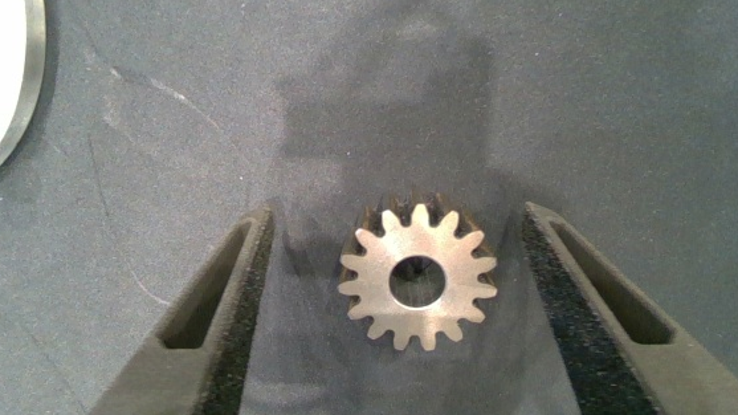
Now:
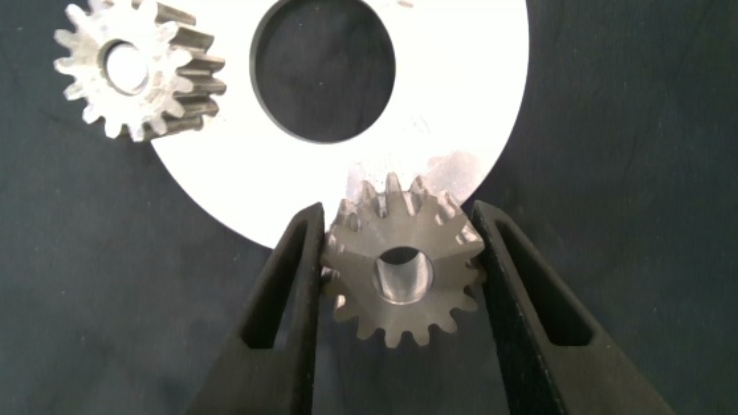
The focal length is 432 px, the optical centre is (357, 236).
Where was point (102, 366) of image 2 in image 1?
out of view
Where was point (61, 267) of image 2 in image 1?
out of view
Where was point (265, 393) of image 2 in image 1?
on the gripper
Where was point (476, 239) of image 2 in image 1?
on the gripper
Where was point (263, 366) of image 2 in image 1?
on the gripper
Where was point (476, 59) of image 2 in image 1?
out of view
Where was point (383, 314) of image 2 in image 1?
moved
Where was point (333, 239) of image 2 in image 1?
moved
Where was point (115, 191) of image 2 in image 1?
out of view
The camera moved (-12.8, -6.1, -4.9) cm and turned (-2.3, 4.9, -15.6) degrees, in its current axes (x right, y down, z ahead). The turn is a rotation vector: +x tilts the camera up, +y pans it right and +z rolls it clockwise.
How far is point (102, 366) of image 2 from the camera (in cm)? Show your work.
In image 1: out of view, so can't triangulate
Estimated depth ≈ 20.7 cm
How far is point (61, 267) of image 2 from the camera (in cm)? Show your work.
In image 1: out of view, so can't triangulate
Estimated depth ≈ 19.0 cm
